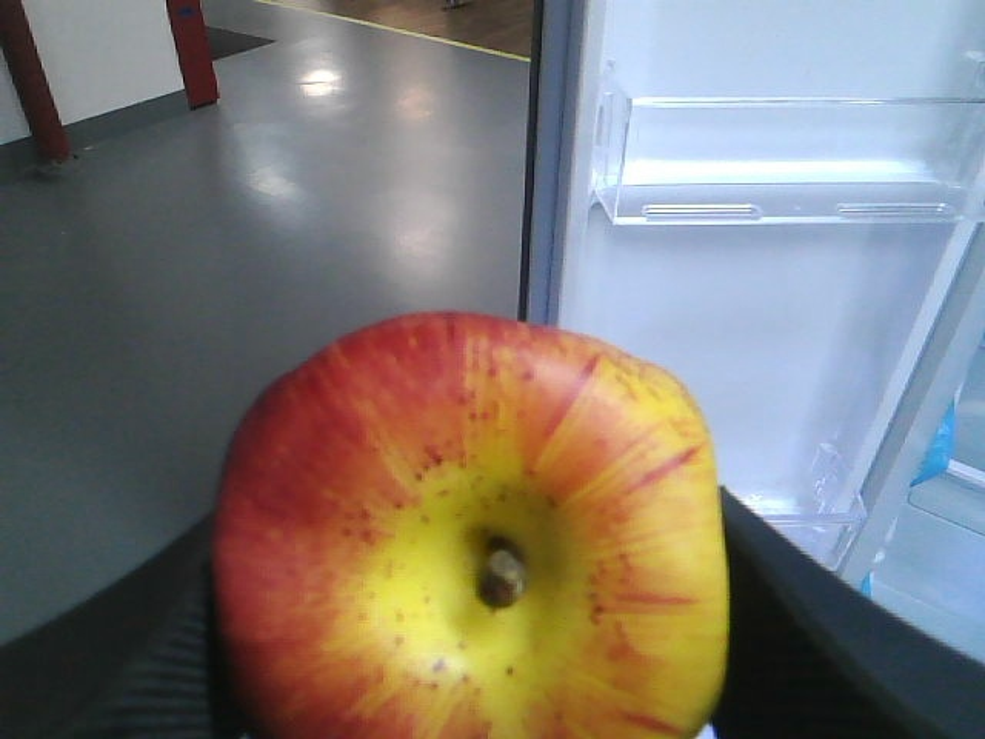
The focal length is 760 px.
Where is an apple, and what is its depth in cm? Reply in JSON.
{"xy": [470, 545], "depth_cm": 9.2}
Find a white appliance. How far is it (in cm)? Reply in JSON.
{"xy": [757, 203], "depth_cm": 53.7}
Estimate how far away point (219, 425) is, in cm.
192.9
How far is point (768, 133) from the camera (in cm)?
56.8
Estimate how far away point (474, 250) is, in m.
2.653
